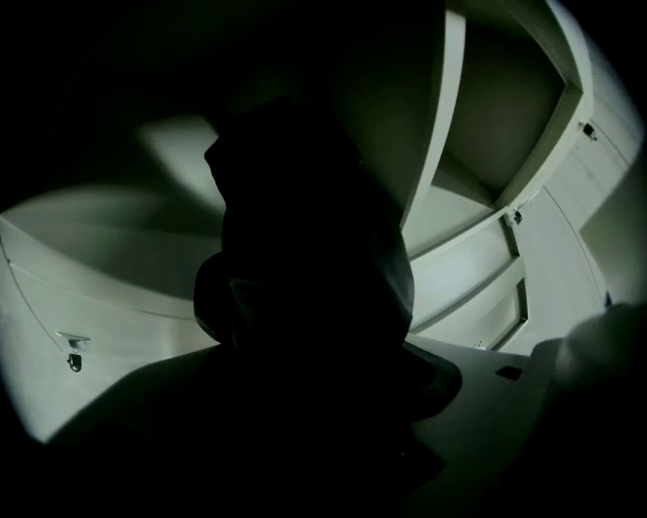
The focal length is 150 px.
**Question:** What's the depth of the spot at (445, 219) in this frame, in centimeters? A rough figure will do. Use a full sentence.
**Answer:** The z-distance from the camera to the spot at (445, 219) is 20 cm.

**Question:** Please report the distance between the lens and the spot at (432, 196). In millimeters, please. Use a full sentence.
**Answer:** The distance from the camera to the spot at (432, 196) is 225 mm.

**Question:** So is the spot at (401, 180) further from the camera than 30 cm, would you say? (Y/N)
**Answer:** N

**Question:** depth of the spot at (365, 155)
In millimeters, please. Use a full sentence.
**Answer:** The camera is separated from the spot at (365, 155) by 223 mm.

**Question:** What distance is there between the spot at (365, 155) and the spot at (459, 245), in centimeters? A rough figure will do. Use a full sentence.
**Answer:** distance from the spot at (365, 155) to the spot at (459, 245) is roughly 21 cm

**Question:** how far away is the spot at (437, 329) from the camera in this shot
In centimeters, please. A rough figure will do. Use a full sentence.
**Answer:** Looking through the camera, the spot at (437, 329) is about 17 cm away.

